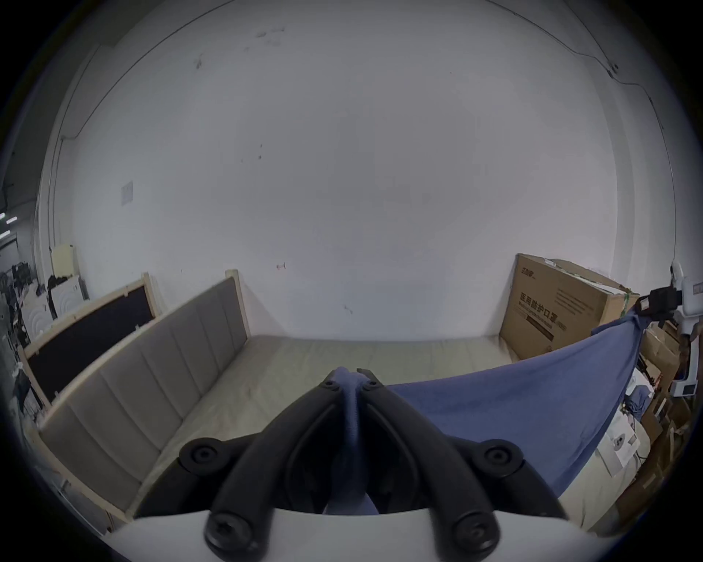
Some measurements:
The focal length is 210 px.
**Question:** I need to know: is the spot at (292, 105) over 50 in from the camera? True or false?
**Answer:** False.

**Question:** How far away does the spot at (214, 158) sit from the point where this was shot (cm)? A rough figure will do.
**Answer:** About 81 cm.

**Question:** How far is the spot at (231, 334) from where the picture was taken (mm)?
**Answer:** About 900 mm.

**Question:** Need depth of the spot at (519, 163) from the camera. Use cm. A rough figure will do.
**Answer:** About 73 cm.

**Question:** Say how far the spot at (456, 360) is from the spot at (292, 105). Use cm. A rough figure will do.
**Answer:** About 146 cm.

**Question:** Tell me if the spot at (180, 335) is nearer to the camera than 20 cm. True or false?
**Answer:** False.

